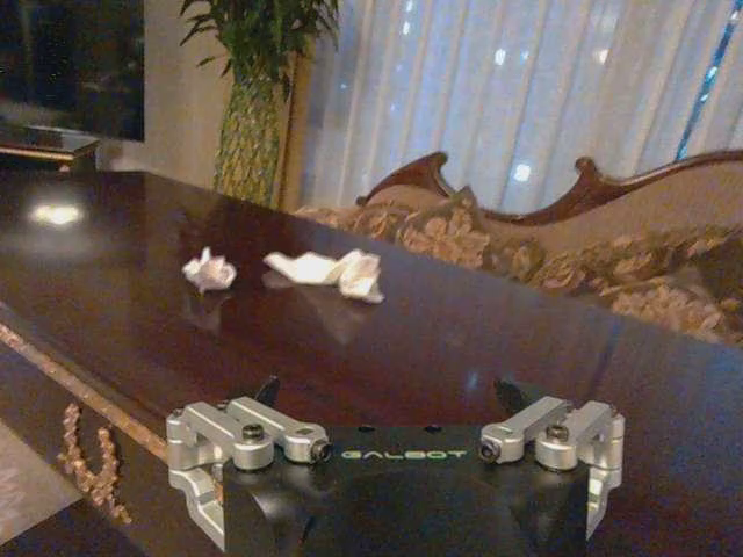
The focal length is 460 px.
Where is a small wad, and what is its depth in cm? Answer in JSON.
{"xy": [210, 270], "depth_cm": 39.5}
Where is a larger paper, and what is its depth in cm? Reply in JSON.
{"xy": [327, 273], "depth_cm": 44.2}
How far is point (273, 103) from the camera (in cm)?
222.8
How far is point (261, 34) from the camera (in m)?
2.013
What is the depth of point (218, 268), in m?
0.398
